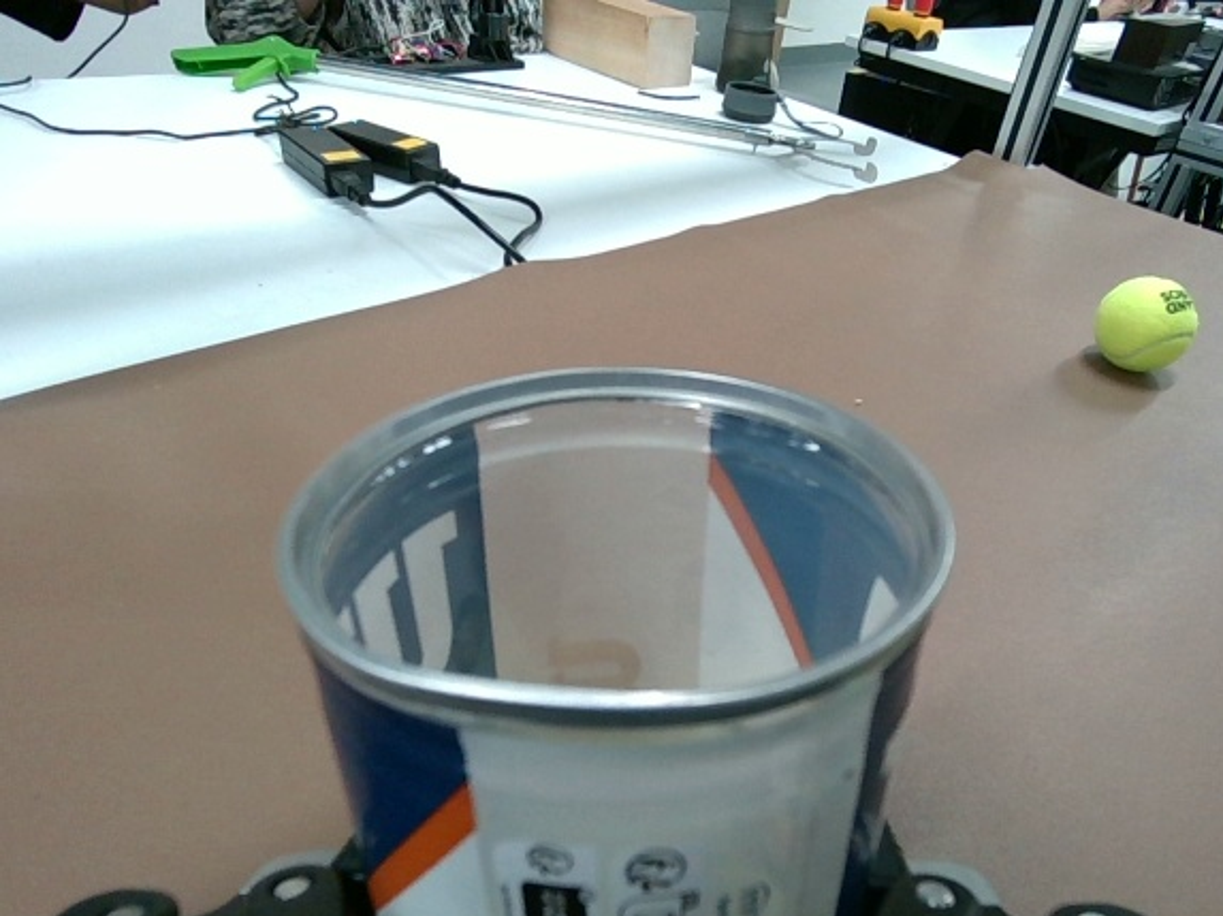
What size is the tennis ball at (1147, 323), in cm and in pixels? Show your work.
Physical span ≈ 6.8 cm
Endpoints: (1147, 276), (1147, 370)
Span in pixels = 370 − 276 = 94 px
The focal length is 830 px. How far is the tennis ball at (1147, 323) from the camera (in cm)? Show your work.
Distance from the camera = focal length × physical span / span in pixels = 830 × 6.8 / 94 = 60.0 cm
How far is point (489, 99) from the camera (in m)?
1.02
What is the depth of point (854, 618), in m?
0.14
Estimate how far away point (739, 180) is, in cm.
87.1
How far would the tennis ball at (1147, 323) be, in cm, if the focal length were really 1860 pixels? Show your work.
Distance from the camera = focal length × physical span / span in pixels = 1860 × 6.8 / 94 = 134.6 cm
